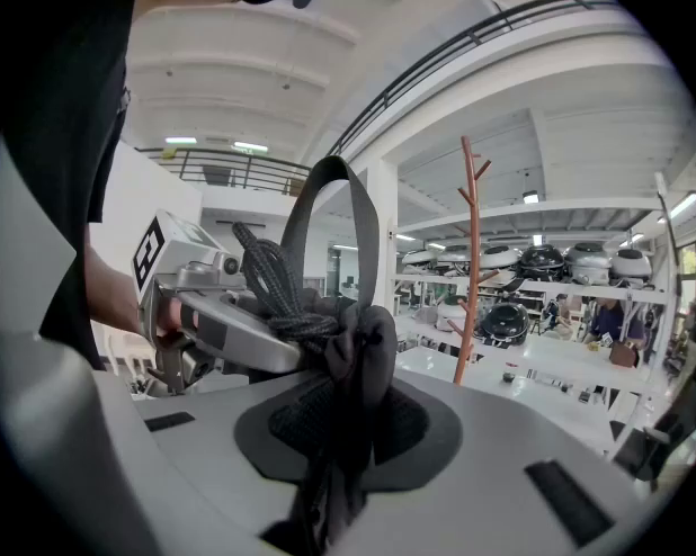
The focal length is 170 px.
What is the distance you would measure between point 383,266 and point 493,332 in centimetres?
115.3

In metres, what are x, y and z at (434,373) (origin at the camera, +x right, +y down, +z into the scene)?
(0.914, 1.007, 1.557)

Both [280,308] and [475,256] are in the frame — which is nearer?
[280,308]

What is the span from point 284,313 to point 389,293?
1769mm

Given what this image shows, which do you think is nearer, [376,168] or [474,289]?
[474,289]

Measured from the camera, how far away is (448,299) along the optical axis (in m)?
1.333

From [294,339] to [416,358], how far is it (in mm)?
2292

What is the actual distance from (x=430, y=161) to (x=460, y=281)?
6.126ft

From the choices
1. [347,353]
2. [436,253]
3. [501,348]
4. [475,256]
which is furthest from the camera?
[436,253]

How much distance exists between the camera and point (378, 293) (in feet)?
5.902

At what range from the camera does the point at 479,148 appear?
1469 mm

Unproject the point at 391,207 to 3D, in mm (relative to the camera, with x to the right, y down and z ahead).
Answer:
(475, -776, 1777)

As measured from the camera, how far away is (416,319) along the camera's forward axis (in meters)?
1.740

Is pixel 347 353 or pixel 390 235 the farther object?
pixel 390 235

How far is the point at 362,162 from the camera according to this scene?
6.292 feet

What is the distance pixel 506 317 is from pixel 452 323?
0.702 meters

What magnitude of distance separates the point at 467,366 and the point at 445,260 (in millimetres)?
1171

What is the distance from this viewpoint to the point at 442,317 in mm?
1273

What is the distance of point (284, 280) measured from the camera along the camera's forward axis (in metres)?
0.105

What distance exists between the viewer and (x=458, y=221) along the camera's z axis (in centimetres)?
110.9

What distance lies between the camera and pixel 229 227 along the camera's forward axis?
3.863 metres

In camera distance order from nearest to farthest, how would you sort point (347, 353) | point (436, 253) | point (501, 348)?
point (347, 353), point (501, 348), point (436, 253)

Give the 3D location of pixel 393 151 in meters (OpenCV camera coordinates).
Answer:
(0.478, -1.339, 1.540)
